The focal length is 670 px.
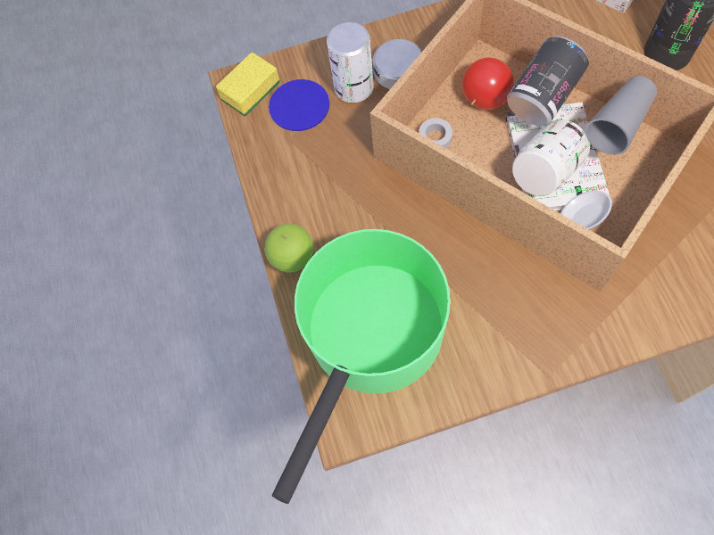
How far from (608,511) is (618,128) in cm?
111.1

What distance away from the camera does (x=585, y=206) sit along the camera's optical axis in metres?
0.99

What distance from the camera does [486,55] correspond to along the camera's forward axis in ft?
3.71

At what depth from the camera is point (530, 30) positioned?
3.458ft

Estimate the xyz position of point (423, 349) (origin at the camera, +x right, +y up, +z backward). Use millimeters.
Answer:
(93, -116, -943)

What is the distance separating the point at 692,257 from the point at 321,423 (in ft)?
1.94

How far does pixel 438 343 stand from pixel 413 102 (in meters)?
0.41

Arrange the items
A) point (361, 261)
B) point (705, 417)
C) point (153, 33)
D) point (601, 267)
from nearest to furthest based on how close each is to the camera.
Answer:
point (601, 267) < point (361, 261) < point (705, 417) < point (153, 33)

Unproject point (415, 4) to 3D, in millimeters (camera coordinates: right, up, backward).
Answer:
(206, 928, -2368)

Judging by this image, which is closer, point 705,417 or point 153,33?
point 705,417

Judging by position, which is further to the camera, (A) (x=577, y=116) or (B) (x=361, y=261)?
(A) (x=577, y=116)

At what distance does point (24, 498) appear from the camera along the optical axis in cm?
180.2

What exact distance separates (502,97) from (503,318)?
0.35m

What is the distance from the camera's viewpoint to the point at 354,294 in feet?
3.22

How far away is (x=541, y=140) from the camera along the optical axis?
940 millimetres

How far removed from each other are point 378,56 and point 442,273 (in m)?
0.44

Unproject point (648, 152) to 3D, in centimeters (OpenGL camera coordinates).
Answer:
(45.1, 17.7, -103.8)

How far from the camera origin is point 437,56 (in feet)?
3.39

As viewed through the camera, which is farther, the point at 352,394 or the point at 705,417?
the point at 705,417

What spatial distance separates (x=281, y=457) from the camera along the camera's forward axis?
179.5 centimetres

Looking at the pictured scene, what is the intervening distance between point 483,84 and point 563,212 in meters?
0.23

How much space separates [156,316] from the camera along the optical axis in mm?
1979

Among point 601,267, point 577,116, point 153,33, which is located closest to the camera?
point 601,267
